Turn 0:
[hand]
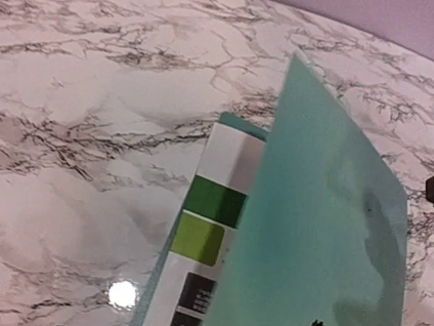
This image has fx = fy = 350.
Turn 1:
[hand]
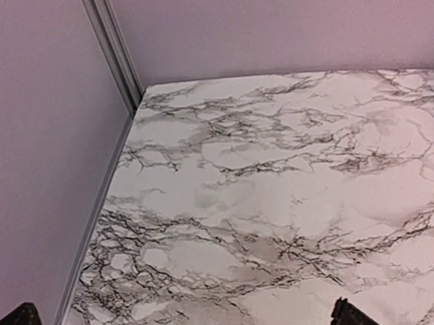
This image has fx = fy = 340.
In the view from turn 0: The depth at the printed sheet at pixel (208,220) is 30.2 cm.
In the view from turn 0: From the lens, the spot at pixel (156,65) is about 38.2 cm away.
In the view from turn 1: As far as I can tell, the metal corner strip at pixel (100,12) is 49.3 cm from the camera.
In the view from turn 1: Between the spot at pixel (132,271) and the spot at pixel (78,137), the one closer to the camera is the spot at pixel (132,271).
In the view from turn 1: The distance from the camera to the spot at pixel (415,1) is 44.1 cm.
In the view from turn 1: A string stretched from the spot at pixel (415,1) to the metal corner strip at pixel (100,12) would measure 50.9 cm.
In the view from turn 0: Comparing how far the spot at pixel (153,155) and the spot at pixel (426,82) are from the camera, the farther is the spot at pixel (426,82).
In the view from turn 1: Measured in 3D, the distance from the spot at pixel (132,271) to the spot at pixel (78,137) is 20.4 cm.
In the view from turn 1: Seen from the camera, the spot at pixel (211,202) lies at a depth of 42.1 cm.
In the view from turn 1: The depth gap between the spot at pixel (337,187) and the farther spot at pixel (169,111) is 15.0 cm.
